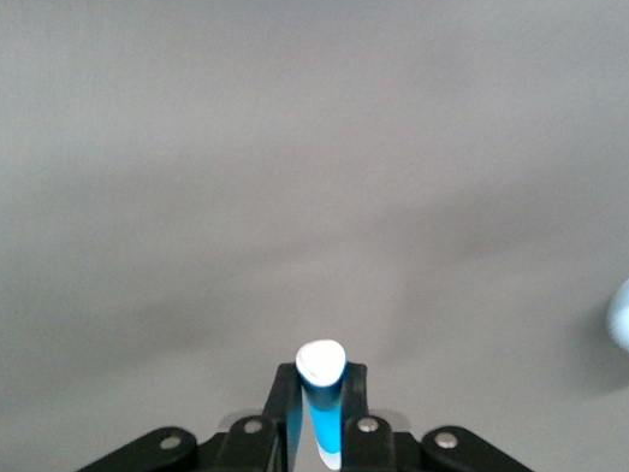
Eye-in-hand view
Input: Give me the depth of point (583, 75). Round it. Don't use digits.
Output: Twenty-six centimetres
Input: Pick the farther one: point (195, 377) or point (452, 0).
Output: Point (195, 377)
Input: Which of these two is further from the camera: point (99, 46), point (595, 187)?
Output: Point (595, 187)
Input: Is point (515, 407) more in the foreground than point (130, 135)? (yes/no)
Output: No
